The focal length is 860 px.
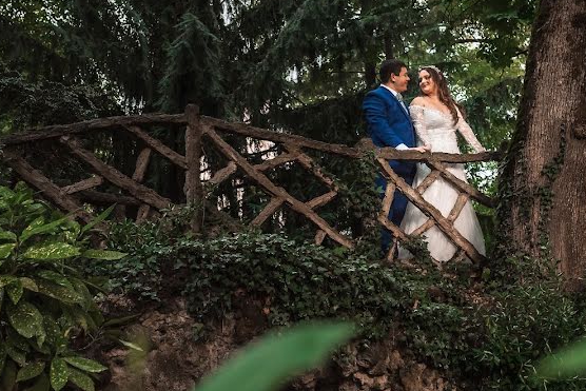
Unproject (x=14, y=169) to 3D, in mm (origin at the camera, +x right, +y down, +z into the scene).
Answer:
(-1937, -182, 6083)

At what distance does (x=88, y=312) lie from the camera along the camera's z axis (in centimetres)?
384

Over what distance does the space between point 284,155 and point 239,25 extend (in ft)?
23.1

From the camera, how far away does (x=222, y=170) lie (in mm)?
6468

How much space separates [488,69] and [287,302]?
433 inches

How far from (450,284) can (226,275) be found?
1855 mm

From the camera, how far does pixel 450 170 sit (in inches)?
300

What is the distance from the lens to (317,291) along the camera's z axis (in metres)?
5.60

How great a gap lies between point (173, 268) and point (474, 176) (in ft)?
29.1

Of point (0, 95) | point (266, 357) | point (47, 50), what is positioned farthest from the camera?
point (47, 50)

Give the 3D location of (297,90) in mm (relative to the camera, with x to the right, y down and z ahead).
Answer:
(75, -1597, 13150)

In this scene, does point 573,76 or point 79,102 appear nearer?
point 573,76

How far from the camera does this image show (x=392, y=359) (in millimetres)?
5655

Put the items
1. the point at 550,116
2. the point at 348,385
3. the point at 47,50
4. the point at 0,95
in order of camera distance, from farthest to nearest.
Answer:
the point at 47,50 > the point at 0,95 > the point at 550,116 > the point at 348,385

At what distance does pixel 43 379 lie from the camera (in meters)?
3.45

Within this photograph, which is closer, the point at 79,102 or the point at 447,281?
the point at 447,281

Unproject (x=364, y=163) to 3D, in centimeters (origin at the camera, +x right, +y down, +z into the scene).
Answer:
(58, -26, 698)

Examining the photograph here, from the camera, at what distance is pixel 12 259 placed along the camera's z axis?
11.2 ft

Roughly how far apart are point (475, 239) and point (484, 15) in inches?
168

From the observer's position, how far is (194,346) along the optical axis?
5226 mm

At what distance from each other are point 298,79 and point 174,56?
2.01 meters

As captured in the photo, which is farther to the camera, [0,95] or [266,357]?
[0,95]

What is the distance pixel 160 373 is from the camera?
5123 millimetres
